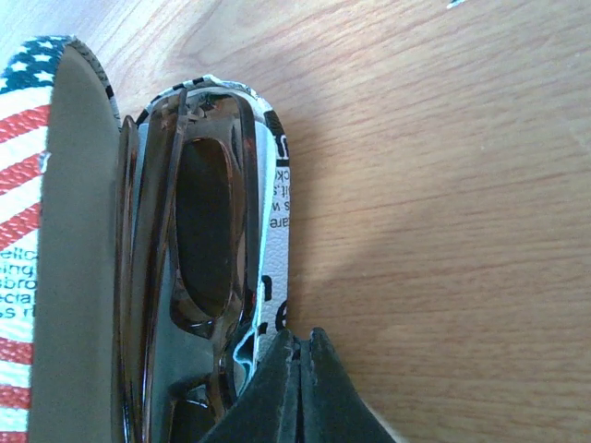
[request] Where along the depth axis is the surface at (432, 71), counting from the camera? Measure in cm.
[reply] 8.4 centimetres.
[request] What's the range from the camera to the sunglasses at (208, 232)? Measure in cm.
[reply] 10.4 centimetres.
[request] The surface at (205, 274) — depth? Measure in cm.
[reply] 10.4 centimetres.
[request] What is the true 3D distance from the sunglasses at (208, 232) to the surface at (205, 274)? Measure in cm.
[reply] 1.2 centimetres.
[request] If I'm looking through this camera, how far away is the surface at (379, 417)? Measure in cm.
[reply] 8.8 centimetres.
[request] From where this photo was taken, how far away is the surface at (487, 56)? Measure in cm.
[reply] 7.8 centimetres.
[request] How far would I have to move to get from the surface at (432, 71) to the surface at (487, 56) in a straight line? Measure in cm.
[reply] 1.2 centimetres.
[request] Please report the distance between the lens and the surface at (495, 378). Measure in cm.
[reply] 7.4 centimetres.
